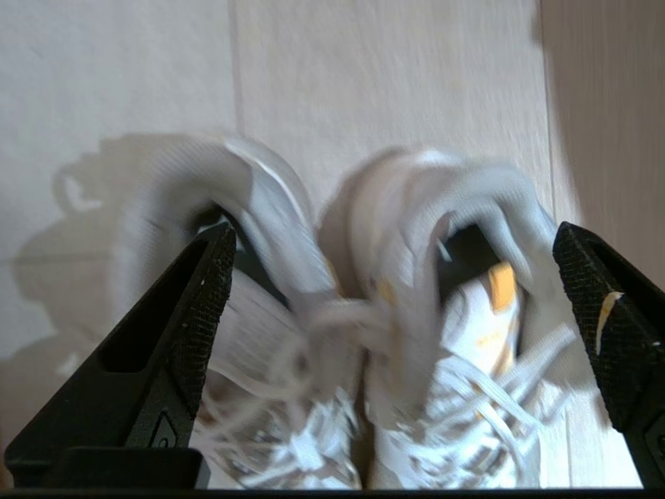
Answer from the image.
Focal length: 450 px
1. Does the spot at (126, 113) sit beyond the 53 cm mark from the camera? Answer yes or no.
No.
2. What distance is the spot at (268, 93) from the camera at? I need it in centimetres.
28.5
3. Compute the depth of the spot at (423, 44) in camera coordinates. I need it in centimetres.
29.8
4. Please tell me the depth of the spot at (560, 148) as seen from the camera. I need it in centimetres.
31.4
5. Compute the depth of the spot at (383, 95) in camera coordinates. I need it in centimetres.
29.4
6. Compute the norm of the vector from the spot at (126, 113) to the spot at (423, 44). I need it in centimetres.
19.4
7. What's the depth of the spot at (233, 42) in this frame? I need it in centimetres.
28.2
